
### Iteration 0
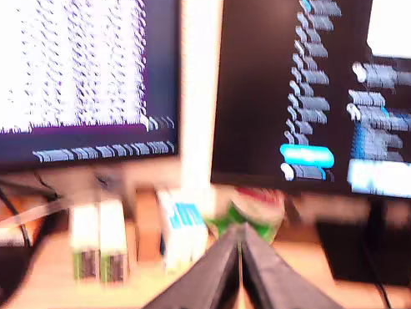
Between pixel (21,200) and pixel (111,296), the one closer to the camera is pixel (111,296).

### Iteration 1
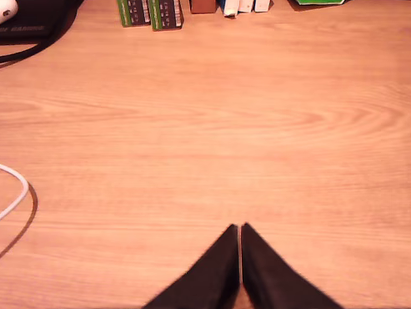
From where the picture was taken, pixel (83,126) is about 0.311 metres away.
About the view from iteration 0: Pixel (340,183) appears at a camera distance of 0.505 metres.
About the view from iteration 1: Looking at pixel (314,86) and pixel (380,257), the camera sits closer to pixel (380,257).
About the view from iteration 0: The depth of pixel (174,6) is 0.501 metres.
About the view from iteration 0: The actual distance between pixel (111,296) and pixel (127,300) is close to 0.021 metres.
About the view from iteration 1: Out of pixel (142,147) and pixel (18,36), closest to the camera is pixel (142,147).
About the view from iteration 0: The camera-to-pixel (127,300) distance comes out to 0.468 metres.
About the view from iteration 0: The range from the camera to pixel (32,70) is 0.452 metres.
